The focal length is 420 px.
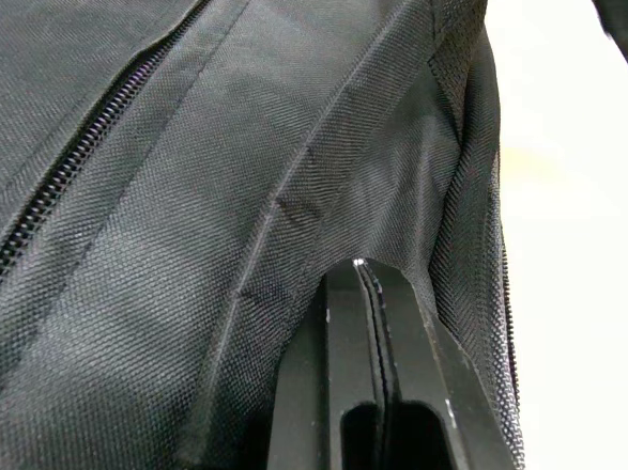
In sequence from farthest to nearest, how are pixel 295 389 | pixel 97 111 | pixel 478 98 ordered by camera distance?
pixel 478 98
pixel 97 111
pixel 295 389

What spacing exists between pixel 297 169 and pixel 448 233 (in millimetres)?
44

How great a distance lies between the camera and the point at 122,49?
10.2cm

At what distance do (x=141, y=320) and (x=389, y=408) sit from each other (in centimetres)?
4.3

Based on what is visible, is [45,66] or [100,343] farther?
[45,66]

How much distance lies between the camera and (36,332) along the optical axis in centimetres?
6.5

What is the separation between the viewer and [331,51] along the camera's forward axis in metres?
0.118

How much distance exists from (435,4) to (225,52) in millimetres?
57

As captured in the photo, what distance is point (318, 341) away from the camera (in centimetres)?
6.7

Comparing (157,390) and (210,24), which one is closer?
(157,390)

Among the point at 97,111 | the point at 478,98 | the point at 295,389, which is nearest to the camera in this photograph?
the point at 295,389

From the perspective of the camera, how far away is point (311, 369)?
0.064 meters

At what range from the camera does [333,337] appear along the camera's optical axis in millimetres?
65

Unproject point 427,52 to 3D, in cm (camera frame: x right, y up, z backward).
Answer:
(3.2, 5.1, -11.7)

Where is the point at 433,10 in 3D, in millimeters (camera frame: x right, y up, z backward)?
(32, 60, -110)

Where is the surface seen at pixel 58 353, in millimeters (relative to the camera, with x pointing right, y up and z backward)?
(-40, -19, -66)

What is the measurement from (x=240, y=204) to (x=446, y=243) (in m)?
0.054

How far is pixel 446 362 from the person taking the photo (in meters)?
0.063

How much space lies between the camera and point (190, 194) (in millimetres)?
84

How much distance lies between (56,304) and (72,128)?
0.122 feet

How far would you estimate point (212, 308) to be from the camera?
7.6 centimetres

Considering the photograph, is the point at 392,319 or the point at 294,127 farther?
the point at 294,127
